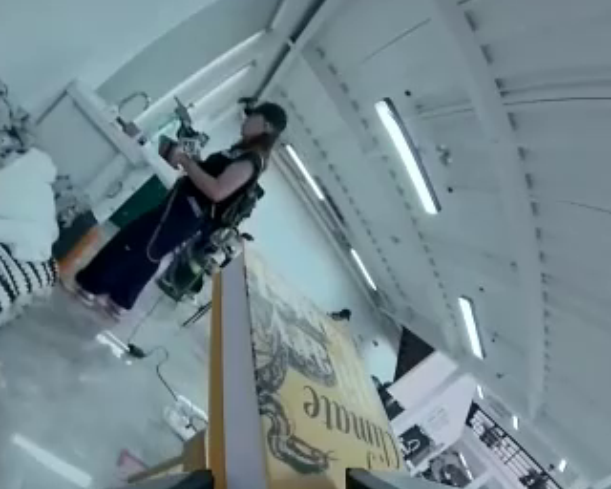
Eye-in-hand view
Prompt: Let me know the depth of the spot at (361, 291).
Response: 5.218 m

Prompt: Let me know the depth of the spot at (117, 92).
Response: 1.550 m

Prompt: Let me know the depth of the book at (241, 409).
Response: 0.086 m

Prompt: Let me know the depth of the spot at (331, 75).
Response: 3.175 m

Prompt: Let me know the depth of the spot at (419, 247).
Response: 4.003 m

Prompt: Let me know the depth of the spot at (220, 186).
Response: 1.320 m

